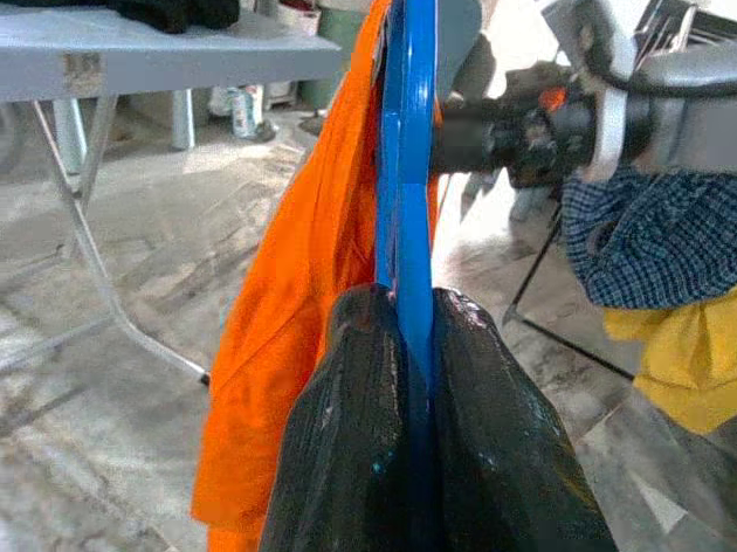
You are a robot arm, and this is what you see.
[INFO] closest between pixel [663, 496] and pixel [109, 442]: pixel [109, 442]
[INFO] pixel [346, 354] to pixel [641, 116] straight line (mm): 241
[INFO] greater camera distance (pixel [723, 56], pixel [346, 354]): pixel [723, 56]
[INFO] point-to-point distance pixel [192, 312]–pixel [109, 442] (mm): 371
[INFO] pixel [387, 115] → pixel [723, 56] length (mm): 196
[INFO] distant one of pixel [387, 115], pixel [641, 116]: pixel [641, 116]
[INFO] pixel [192, 312] distance to camera (mm): 1179
